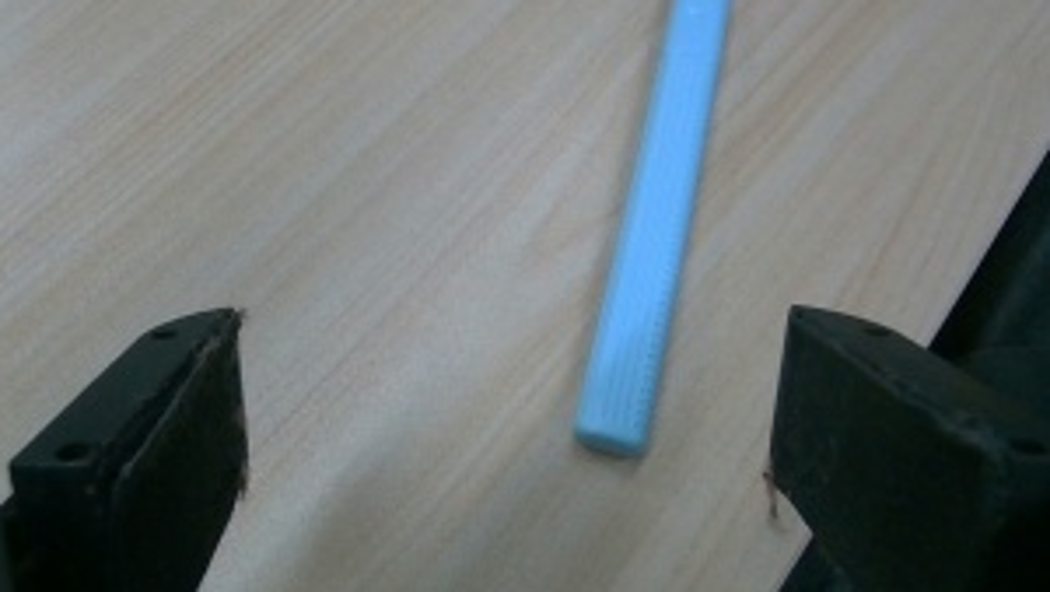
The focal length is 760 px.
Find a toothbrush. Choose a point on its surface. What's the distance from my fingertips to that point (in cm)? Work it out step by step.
Where the fingertips would meet: at (516, 348), depth ≈ 11.4 cm
Toothbrush: at (624, 369), depth ≈ 13.3 cm
Forward = object depth - fingertip depth = 13.3 - 11.4 = 1.9 cm
Right of the fingertips ≈ 2.1 cm
Down from the fingertips ≈ 0.5 cm
Distance = √(forward² + right² + down²) = √(1.9² + 2.1² + 0.5²) = 2.9 cm
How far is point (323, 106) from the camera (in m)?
0.163
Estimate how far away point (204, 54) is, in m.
0.170
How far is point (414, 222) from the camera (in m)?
0.151
